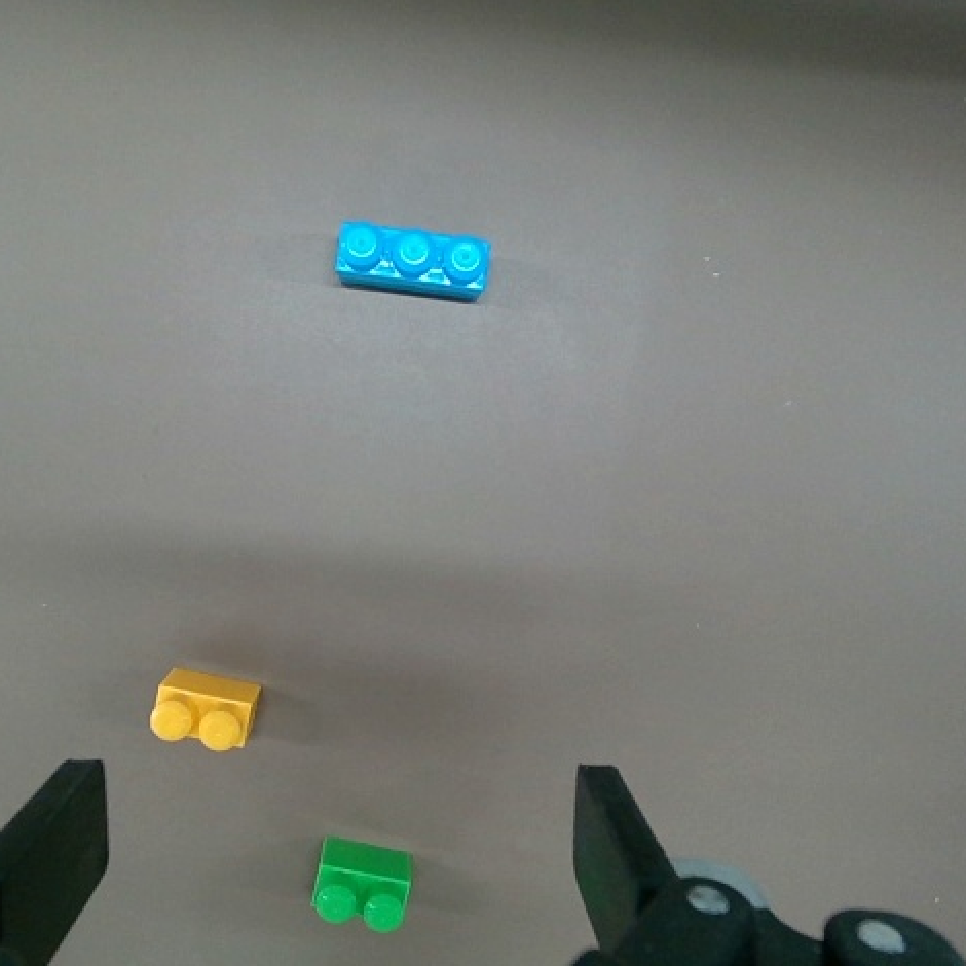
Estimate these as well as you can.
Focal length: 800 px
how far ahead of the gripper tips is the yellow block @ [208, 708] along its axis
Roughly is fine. 344 mm.
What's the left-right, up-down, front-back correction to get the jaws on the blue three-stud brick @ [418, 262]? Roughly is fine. Right by 24 mm, up by 168 mm and forward by 339 mm.
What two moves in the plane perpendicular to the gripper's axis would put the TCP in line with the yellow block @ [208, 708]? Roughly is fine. Left by 111 mm and down by 116 mm.
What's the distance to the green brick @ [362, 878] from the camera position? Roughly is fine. 530 mm.
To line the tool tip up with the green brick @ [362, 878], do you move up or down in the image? Down.
